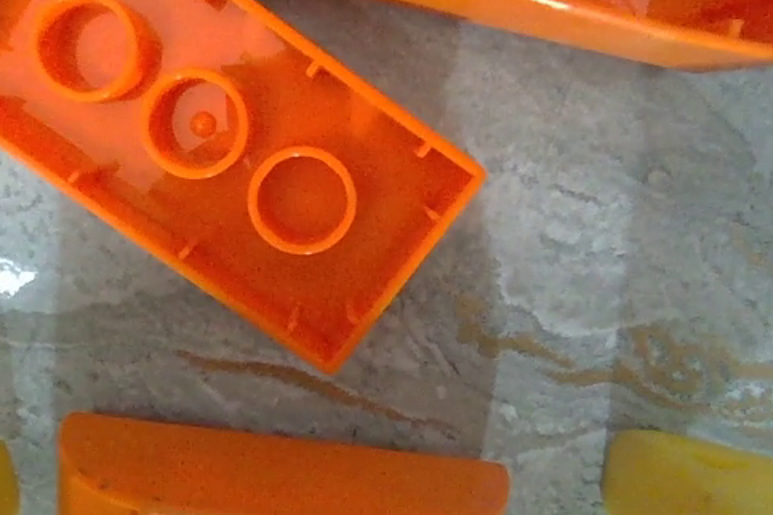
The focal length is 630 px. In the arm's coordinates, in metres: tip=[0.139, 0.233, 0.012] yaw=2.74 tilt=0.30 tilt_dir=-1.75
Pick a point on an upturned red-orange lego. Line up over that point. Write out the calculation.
Upturned red-orange lego: pixel (279, 487)
Where the gripper would land: (311, 465)
Error right in the picture ≈ -0.004 m
Error up in the picture ≈ 0.004 m
Picture right, in the arm's axes = (cos(yaw), sin(yaw)) = (cos(2.74), sin(2.74)) = (-0.920, 0.391)
Picture up, in the arm's axes = (-sin(yaw), cos(yaw)) = (-0.391, -0.920)
Move = error right × picture right + error up × picture up = -0.004 × (-0.920, 0.391) + 0.004 × (-0.391, -0.920) = (0.002, -0.005) m
New position = tip + move = (0.139, 0.233) + (0.002, -0.005) = (0.141, 0.228) m
Distance to move = √(0.002² + (-0.005)²) = 0.005 m
Lined up before moving (within 0.02 m)? 0.005 < 0.02, so yes
